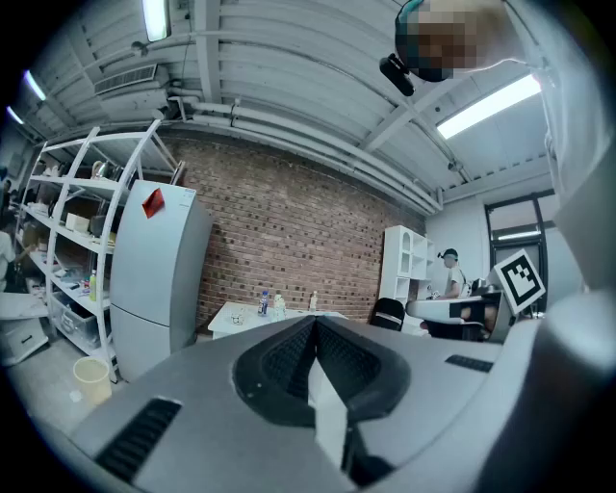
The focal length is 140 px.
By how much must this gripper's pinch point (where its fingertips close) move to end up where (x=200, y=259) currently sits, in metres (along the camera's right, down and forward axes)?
(-0.951, 0.061, 0.950)

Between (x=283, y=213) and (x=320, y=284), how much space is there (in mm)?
877

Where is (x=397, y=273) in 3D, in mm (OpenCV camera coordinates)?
(1044, 342, 1617)

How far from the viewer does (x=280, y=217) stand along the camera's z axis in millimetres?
1501

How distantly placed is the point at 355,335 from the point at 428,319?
6.23 inches

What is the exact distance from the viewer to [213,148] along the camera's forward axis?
4.214 feet

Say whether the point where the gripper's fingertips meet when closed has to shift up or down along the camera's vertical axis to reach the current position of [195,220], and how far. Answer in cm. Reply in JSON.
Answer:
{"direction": "up", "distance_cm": 22.9}

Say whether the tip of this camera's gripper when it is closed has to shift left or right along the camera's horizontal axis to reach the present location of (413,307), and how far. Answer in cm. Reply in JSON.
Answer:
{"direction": "right", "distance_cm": 13.9}

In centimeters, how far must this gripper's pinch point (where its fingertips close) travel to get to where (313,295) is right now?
151.1

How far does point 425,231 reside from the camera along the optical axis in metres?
2.491

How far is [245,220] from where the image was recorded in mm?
1371

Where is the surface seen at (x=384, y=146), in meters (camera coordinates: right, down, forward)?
(1.003, -1.370, 1.656)

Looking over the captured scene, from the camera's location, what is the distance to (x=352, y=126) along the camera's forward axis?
4.852 feet

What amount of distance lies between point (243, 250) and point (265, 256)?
8.82 inches

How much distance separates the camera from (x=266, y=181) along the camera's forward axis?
1478 mm

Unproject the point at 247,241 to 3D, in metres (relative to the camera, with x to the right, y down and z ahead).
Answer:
(-0.627, -0.048, 1.361)

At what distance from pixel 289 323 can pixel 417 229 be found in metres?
3.044

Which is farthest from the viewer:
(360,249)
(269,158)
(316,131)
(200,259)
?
(360,249)

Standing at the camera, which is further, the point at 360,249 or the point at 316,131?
the point at 360,249

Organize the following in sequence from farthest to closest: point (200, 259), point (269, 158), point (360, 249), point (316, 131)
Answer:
point (360, 249)
point (269, 158)
point (316, 131)
point (200, 259)

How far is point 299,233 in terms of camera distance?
1559 millimetres

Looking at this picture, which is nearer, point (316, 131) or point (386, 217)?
point (316, 131)

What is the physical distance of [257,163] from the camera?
145.9 cm

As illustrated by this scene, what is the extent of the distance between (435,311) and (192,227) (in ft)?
3.851

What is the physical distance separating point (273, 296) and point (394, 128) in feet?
7.168

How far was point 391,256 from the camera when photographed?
1.762 meters

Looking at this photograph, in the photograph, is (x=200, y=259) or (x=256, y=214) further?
(x=256, y=214)
